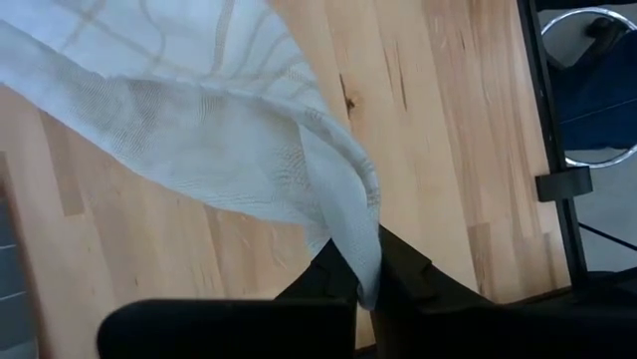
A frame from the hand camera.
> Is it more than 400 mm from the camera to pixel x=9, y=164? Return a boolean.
False
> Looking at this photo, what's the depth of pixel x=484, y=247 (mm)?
Around 295 mm
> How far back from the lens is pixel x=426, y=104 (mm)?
Around 285 mm
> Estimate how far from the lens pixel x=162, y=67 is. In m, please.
Around 0.220 m
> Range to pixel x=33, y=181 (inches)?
Around 9.4 in
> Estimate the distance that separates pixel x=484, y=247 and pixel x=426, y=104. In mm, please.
Around 142 mm
